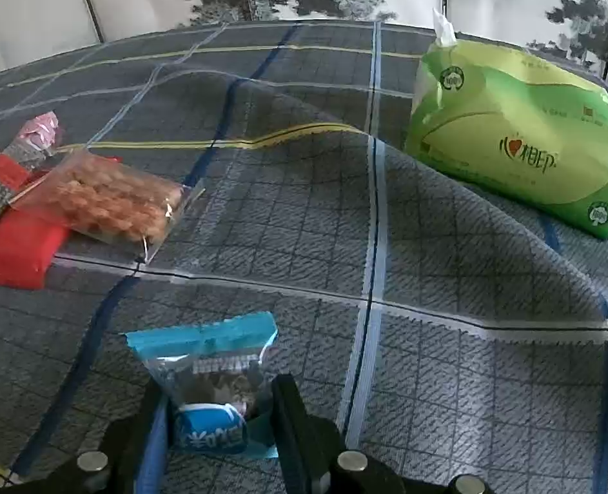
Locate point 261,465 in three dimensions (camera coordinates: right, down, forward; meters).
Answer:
(-0.011, 0.073, 0.118)

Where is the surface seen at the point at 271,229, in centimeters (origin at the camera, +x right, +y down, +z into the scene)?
(-1.6, -0.8, 19.4)

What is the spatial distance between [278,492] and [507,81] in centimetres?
22.3

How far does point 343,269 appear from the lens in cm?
17.4

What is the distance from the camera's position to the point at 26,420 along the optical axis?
0.122 meters

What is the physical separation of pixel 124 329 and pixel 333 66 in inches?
12.74

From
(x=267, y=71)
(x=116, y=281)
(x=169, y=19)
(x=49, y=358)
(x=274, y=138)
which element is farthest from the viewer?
(x=169, y=19)

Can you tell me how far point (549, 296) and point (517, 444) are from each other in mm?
62

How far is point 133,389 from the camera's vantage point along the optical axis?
5.32 inches

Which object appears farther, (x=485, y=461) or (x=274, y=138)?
(x=274, y=138)

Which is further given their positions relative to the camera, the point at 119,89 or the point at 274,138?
the point at 119,89

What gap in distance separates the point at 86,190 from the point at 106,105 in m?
0.210

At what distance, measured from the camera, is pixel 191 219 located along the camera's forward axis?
20.1 centimetres

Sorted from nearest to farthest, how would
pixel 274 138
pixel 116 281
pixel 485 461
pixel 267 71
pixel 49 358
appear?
1. pixel 485 461
2. pixel 49 358
3. pixel 116 281
4. pixel 274 138
5. pixel 267 71

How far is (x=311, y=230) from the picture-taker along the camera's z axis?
0.192 meters

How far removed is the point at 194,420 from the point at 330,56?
392mm

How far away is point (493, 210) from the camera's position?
17.6cm

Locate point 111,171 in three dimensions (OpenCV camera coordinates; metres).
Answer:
(-0.105, -0.044, 0.201)

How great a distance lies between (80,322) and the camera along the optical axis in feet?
0.514

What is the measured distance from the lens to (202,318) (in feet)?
0.521

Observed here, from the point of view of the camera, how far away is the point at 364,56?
1.278 ft

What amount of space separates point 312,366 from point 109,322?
9.0 centimetres
